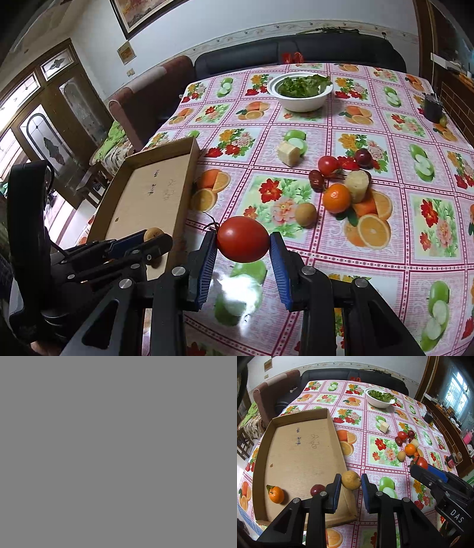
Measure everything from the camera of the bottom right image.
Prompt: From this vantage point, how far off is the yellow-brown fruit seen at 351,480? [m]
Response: Depth: 0.107 m.

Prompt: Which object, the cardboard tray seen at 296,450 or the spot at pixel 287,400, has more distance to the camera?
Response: The spot at pixel 287,400 is further away.

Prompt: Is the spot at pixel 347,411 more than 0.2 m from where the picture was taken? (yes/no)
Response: yes

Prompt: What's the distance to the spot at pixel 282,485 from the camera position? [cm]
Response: Approximately 14.5 cm.

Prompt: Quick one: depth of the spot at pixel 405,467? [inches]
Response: It's about 8.5 in away.

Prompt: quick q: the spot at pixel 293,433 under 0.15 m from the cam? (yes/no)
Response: no

